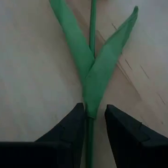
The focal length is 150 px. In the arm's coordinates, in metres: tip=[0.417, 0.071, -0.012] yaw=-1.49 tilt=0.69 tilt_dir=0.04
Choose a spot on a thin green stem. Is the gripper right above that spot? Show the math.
Thin green stem: pixel (90, 135)
Where the gripper would land: (96, 110)
Error right in the picture ~ -0.004 m
Error up in the picture ~ -0.018 m
Picture right, in the arm's axes = (cos(yaw), sin(yaw)) = (cos(-1.49), sin(-1.49)) = (0.081, -0.997)
Picture up, in the arm's axes = (-sin(yaw), cos(yaw)) = (0.997, 0.081)
Move = error right * picture right + error up * picture up = -0.004 * (0.081, -0.997) + (-0.018) * (0.997, 0.081) = (-0.018, 0.003) m
Goal = tip + move = (0.417, 0.071) + (-0.018, 0.003) = (0.399, 0.074) m
Distance to move = sqrt((-0.018)**2 + 0.003**2) = 0.018 m
Lined up (within 0.02 m)? 0.018 < 0.02, so yes
